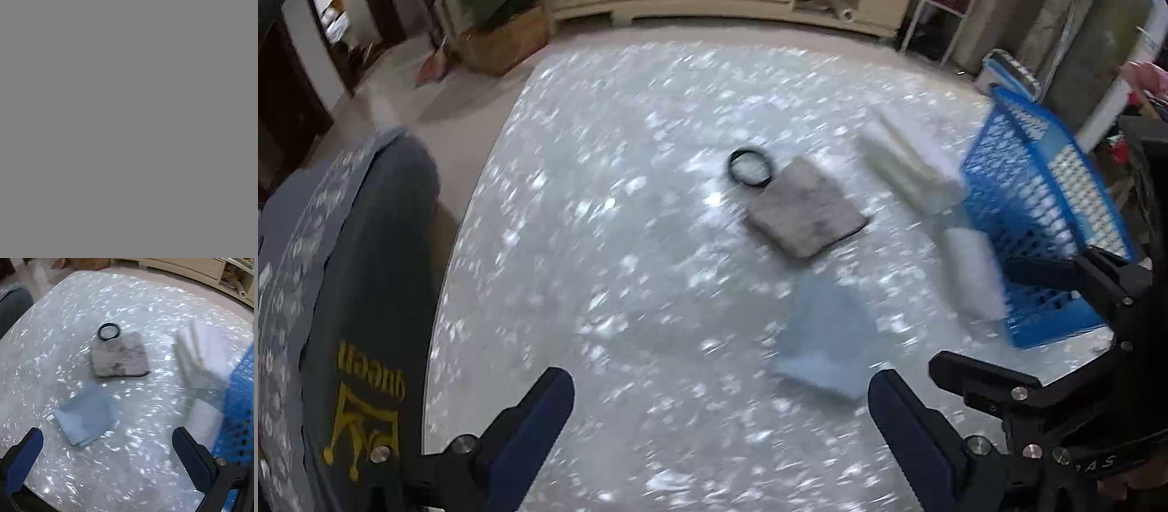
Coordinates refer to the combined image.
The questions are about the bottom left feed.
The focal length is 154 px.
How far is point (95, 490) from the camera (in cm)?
17.7
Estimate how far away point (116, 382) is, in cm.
24.2
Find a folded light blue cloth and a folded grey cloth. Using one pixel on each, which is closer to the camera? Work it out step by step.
Folded light blue cloth: at (85, 413), depth ≈ 22.5 cm
Folded grey cloth: at (119, 356), depth ≈ 25.1 cm
Comparison: 22.5 < 25.1
Closer: folded light blue cloth
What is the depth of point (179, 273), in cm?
106.9
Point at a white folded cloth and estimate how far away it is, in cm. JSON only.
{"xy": [199, 356], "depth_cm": 20.0}
